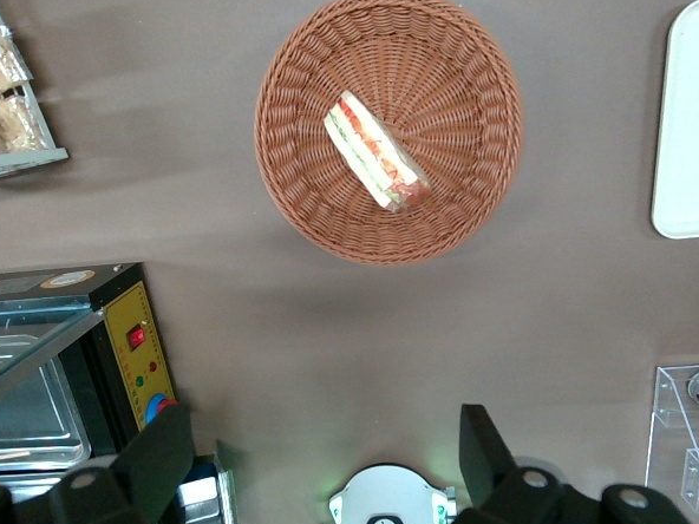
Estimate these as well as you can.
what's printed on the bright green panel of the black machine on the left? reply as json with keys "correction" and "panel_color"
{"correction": "the machine's panel is yellow, not green", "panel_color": "yellow"}

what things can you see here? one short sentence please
i can see a wicker basket, a wrapped sandwich, a white tray, a black and yellow machine, a clear plastic container, a rack with wrapped items and parts of the robot.

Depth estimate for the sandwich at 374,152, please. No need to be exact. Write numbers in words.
Eighteen inches

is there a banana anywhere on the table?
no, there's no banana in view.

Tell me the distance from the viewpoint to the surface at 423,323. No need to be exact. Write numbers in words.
Twenty-five inches

